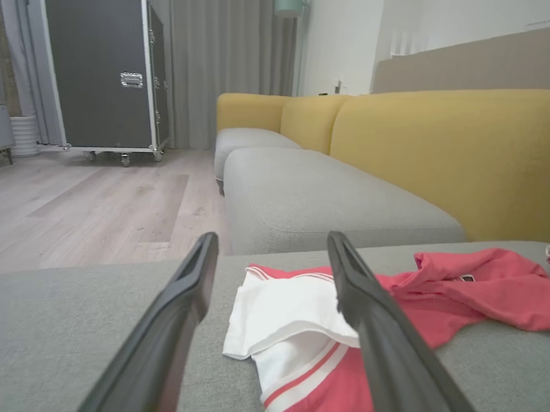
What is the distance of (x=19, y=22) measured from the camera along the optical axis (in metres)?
2.54

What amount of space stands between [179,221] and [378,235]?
1.02 metres

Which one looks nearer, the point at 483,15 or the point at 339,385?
the point at 339,385

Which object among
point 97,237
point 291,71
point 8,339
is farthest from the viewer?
point 291,71

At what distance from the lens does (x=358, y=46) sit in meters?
1.93

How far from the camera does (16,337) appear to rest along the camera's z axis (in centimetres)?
23.4

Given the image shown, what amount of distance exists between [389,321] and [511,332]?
0.991 ft

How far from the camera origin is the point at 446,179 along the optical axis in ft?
2.73

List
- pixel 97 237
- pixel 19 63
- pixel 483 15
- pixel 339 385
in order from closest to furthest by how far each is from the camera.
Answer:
pixel 339 385 < pixel 97 237 < pixel 483 15 < pixel 19 63

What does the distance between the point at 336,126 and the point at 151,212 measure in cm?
111.3

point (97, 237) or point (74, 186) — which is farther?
point (74, 186)

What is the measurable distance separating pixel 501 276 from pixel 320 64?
2.66m

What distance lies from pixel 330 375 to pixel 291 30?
3.76 m

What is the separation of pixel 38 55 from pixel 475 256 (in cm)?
381.2

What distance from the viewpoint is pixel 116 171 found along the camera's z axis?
215.4 centimetres

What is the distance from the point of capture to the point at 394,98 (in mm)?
1157

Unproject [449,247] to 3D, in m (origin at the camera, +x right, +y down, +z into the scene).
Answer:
(0.308, 0.074, 0.491)

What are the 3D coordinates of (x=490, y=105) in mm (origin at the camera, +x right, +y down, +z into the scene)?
(567, -266, 736)

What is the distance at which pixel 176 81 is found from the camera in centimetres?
315.7

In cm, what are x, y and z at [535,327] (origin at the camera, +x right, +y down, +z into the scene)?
(26.5, 12.4, 27.1)

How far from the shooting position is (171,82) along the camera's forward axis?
315.0cm

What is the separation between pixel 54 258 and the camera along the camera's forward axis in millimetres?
985

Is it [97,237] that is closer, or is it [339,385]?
[339,385]
